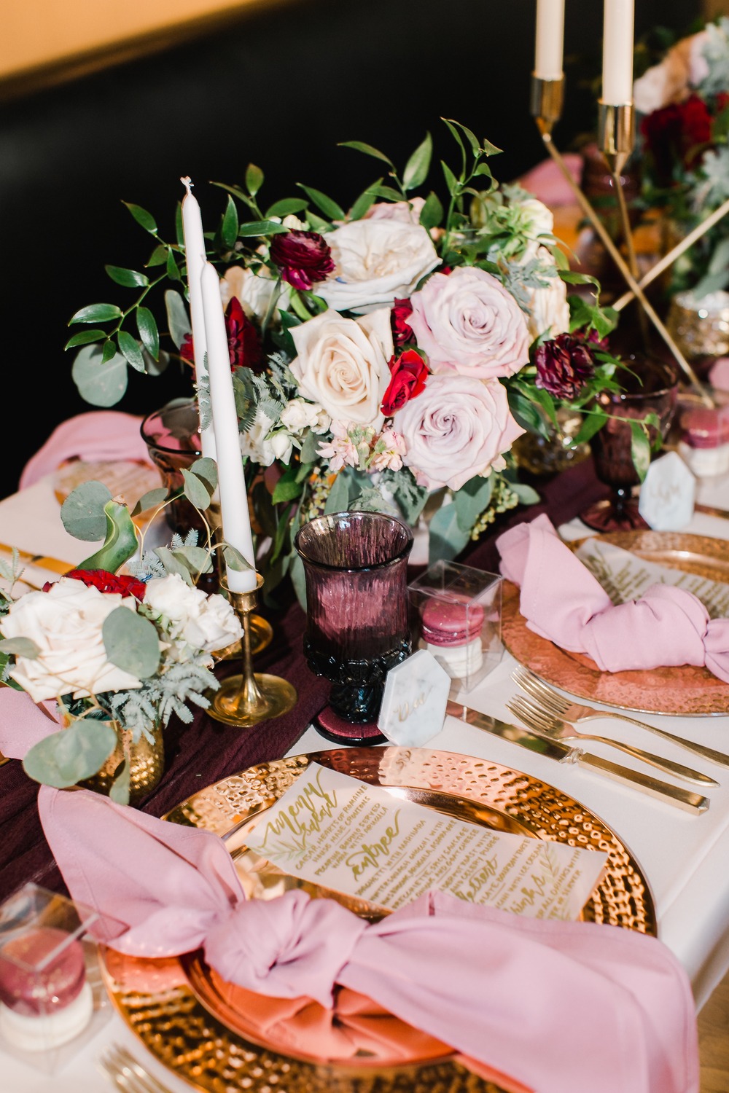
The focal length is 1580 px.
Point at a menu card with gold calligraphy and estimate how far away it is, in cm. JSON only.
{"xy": [416, 852], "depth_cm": 89.8}
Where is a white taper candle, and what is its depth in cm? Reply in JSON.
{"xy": [227, 436], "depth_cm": 91.1}
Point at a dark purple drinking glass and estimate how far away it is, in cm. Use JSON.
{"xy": [356, 614], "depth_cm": 97.4}
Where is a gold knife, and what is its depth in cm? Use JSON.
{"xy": [582, 758], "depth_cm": 96.8}
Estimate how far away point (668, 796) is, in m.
0.936
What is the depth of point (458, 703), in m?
1.027
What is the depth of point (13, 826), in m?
0.933
